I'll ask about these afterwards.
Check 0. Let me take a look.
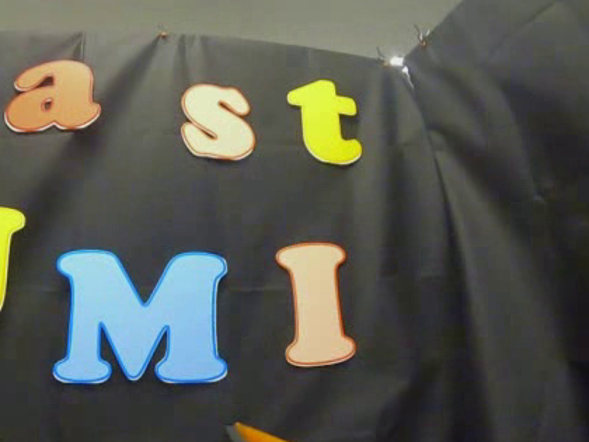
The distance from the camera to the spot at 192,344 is 860 mm.
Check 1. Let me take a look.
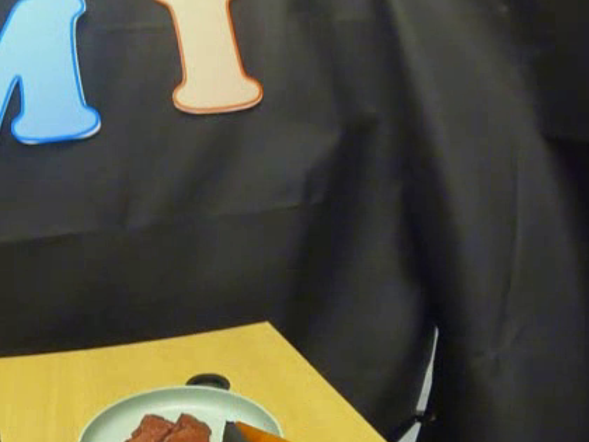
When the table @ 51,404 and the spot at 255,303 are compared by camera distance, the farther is the spot at 255,303.
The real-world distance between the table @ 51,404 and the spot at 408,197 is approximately 662 mm.
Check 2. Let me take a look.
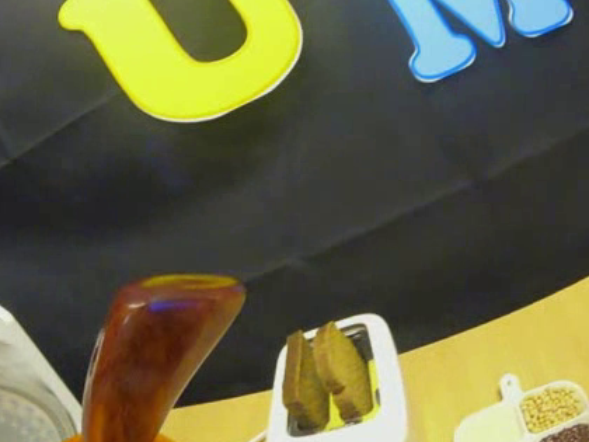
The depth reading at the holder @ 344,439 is 337 mm.
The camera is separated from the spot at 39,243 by 665 mm.
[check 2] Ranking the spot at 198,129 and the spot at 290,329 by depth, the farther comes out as the spot at 290,329.
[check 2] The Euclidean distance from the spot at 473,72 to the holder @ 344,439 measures 571 mm.
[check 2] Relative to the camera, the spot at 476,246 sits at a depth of 693 mm.
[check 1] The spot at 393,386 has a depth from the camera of 771 mm.
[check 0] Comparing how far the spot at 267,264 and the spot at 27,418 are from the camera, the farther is the spot at 267,264.
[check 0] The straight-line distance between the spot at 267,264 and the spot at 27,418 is 620 mm.
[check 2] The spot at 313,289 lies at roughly 718 mm from the camera.
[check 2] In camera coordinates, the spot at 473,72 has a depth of 613 mm.
